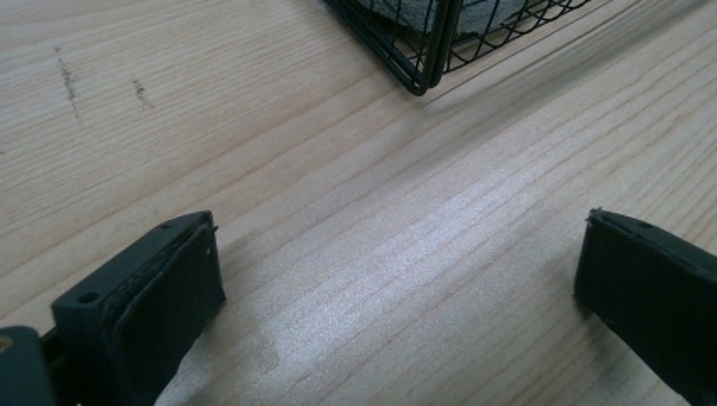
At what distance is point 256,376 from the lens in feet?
0.287

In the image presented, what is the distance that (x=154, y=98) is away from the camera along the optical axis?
12.6cm

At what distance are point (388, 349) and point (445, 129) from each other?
70 millimetres

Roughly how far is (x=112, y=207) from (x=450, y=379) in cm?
10.5

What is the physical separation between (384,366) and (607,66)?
0.130 meters

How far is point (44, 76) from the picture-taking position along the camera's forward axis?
0.428ft

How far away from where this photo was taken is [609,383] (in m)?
0.086

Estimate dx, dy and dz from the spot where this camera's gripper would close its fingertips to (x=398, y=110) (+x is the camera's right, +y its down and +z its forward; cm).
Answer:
(0.3, -3.7, 1.0)

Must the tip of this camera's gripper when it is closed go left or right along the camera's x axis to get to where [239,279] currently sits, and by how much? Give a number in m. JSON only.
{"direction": "left", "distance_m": 0.042}

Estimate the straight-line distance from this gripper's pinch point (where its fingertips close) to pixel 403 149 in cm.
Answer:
2.4

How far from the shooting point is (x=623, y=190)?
109 millimetres

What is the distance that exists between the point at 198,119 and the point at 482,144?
94mm

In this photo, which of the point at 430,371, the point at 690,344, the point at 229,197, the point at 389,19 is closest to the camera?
the point at 690,344

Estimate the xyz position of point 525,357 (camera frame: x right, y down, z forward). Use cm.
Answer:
(4.1, 3.8, 8.9)

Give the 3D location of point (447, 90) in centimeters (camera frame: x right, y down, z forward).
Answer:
(3.1, -3.9, 12.7)

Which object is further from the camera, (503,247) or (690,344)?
(503,247)

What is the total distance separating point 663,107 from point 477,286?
0.094 meters

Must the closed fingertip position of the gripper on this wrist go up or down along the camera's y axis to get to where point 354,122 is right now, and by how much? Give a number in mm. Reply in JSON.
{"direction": "up", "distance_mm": 33}

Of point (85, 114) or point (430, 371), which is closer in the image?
point (430, 371)

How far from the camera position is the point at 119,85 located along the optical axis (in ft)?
0.423

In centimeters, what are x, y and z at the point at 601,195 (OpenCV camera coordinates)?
(7.3, -0.2, 10.9)

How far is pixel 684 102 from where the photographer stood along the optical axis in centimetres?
12.4

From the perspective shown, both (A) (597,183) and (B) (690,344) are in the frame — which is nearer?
(B) (690,344)

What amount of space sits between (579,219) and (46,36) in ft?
0.654

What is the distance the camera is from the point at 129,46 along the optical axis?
0.137 m

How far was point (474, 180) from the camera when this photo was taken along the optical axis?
0.111 metres

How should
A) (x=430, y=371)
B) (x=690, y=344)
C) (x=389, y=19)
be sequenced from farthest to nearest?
(x=389, y=19) → (x=430, y=371) → (x=690, y=344)
